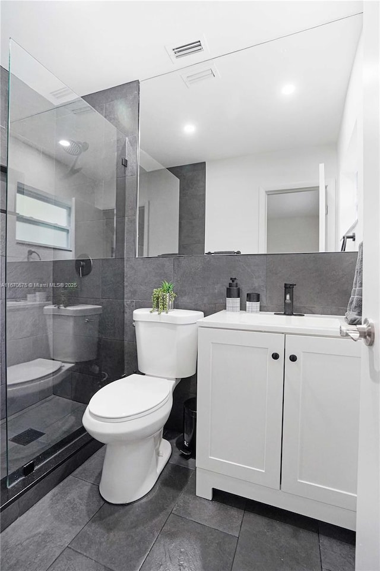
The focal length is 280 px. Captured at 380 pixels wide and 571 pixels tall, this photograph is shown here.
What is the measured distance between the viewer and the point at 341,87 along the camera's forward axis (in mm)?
1543

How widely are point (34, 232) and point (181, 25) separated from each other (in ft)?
4.53

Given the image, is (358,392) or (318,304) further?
(318,304)

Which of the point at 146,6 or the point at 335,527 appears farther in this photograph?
the point at 146,6

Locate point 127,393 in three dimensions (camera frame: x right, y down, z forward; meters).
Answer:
(-0.30, 0.52, 1.36)

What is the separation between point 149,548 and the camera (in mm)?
1074

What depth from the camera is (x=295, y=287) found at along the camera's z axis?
158cm

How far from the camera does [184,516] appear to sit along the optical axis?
4.01 feet

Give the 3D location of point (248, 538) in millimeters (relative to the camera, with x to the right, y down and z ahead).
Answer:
(235, 1013, 1132)

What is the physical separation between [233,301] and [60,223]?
3.48 feet

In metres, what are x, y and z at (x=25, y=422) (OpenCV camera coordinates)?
(-0.77, 0.65, 1.33)

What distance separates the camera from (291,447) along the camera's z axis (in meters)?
1.16

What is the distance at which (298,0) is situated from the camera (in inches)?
55.7

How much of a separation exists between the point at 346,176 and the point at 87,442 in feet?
6.76

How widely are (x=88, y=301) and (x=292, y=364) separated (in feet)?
4.06

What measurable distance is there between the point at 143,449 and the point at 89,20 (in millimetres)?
2276

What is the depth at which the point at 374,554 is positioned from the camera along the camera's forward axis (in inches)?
20.1

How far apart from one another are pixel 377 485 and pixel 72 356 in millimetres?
1554

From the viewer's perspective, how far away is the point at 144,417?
122 centimetres

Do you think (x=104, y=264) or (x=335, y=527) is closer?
(x=335, y=527)

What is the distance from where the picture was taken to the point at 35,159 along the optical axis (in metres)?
1.40
